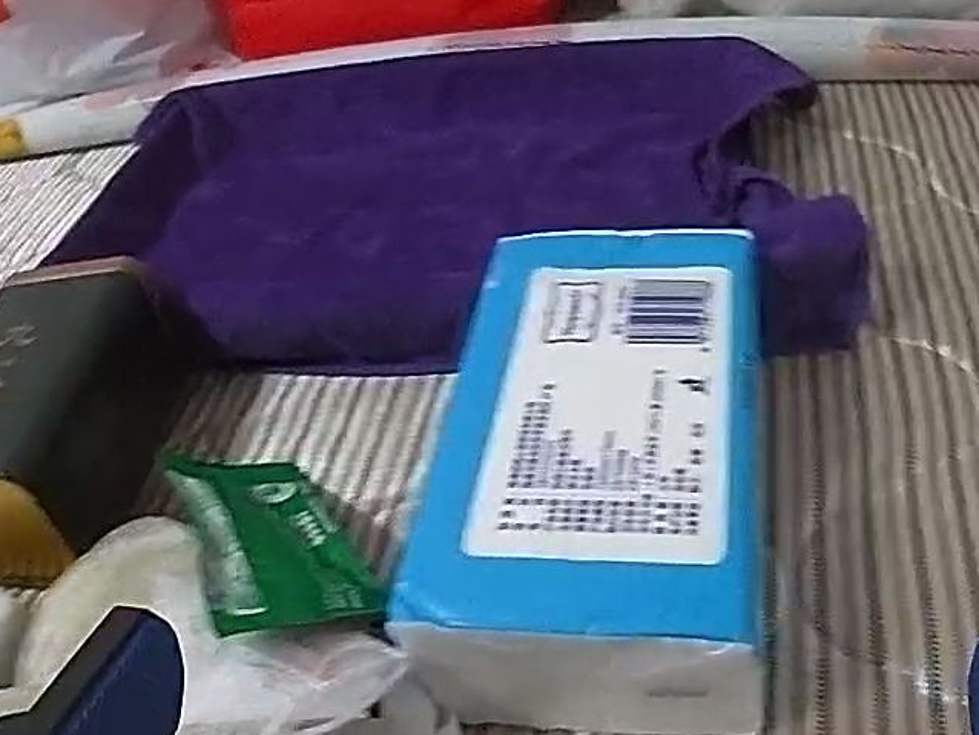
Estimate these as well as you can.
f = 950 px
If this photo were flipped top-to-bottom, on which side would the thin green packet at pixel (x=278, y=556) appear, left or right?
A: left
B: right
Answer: A
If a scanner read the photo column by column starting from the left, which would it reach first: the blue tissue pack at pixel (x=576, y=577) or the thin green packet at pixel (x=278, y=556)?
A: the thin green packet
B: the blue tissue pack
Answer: A
